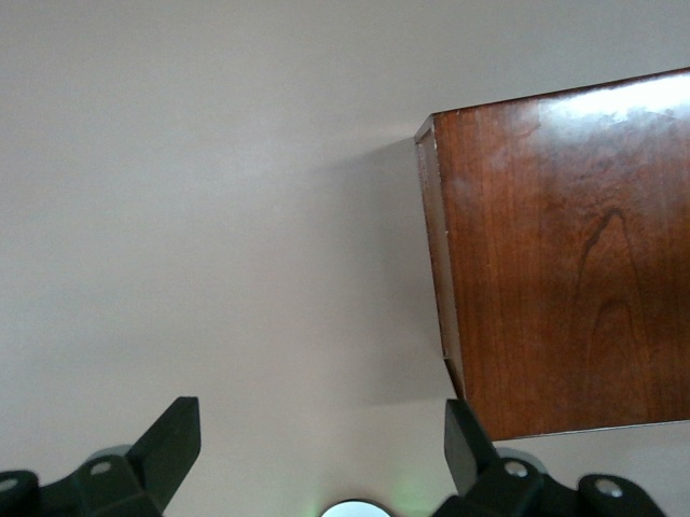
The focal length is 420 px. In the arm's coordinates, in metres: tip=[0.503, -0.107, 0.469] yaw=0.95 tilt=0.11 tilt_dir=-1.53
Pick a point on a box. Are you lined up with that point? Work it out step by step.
Box: pixel (561, 259)
Going straight down, the gripper lands at: (369, 255)
Error right in the image ~ 0.194 m
Error up in the image ~ 0.026 m
Image right, in the arm's axes = (cos(yaw), sin(yaw)) = (cos(0.95), sin(0.95)) = (0.582, 0.813)
Image up, in the arm's axes = (-sin(yaw), cos(yaw)) = (-0.813, 0.582)
Move = error right * image right + error up * image up = 0.194 * (0.582, 0.813) + 0.026 * (-0.813, 0.582) = (0.092, 0.173) m
Goal = tip + move = (0.503, -0.107) + (0.092, 0.173) = (0.595, 0.066) m
Length of the move = sqrt(0.092**2 + 0.173**2) = 0.196 m
Lined up (within 0.02 m)? 0.196 >= 0.02, so no
